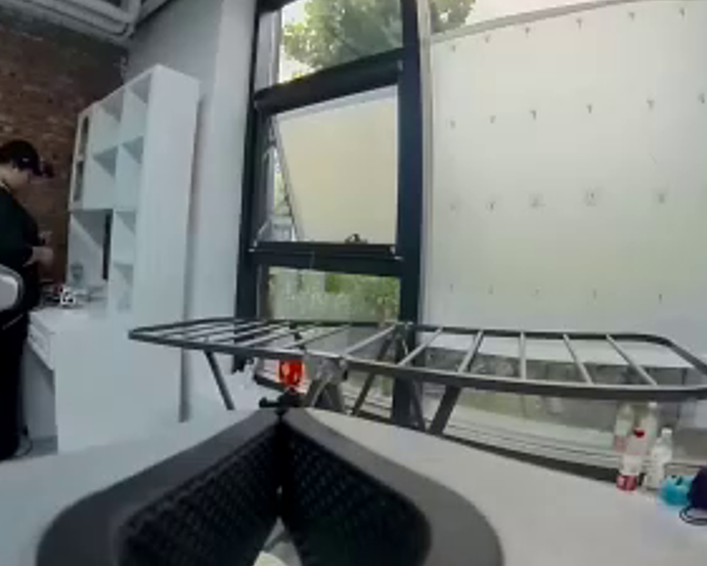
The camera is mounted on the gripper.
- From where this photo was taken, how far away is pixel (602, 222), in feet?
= 3.9
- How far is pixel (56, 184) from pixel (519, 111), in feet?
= 8.2
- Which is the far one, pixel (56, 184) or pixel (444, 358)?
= pixel (56, 184)
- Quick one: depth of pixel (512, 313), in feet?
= 4.5
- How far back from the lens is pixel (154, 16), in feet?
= 6.2
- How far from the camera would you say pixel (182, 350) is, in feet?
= 5.4
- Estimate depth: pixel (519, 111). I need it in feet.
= 4.2
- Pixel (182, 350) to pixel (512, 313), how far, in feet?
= 4.5
